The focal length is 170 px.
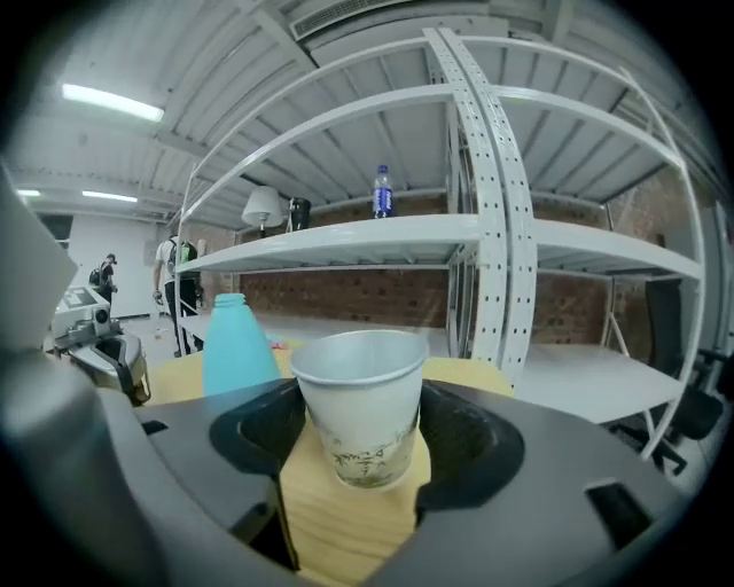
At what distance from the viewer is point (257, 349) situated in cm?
13.1

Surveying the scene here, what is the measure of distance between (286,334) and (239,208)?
94.7 centimetres

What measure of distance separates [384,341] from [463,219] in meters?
0.30

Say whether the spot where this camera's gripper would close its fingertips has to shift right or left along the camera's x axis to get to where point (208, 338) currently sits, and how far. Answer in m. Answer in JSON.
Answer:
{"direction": "left", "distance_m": 0.122}

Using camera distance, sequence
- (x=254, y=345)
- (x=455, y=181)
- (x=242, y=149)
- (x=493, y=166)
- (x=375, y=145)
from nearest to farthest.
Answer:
1. (x=254, y=345)
2. (x=493, y=166)
3. (x=375, y=145)
4. (x=455, y=181)
5. (x=242, y=149)

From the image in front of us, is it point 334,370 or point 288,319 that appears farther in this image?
point 288,319

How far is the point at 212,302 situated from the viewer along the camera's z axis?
196.1 cm

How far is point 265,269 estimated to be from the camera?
1.34 m

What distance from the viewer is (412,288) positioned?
955 millimetres

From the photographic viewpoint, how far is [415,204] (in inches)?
36.27

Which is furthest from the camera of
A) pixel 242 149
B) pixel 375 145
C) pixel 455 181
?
pixel 242 149

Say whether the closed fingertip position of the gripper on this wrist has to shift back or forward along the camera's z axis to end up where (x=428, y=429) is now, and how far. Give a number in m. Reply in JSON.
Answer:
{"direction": "back", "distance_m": 0.030}

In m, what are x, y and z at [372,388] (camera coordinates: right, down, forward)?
(0.004, 0.034, 0.060)

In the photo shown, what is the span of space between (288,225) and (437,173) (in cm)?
71.2

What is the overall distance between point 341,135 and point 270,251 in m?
0.49

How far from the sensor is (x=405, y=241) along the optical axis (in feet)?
1.12

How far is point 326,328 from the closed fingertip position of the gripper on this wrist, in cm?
90.2

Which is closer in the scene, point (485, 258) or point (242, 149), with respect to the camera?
point (485, 258)

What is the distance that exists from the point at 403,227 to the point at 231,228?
1.83 m

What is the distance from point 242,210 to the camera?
1.04m

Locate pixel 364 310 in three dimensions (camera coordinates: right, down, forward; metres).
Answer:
(0.011, 0.092, 1.087)

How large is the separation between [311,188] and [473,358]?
106.8 centimetres

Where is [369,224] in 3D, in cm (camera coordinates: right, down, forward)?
(1.6, -15.2, 35.7)

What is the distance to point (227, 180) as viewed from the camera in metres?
0.64

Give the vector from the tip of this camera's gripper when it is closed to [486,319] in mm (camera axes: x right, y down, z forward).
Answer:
(237, -9, 176)

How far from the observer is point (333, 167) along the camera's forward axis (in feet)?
2.31
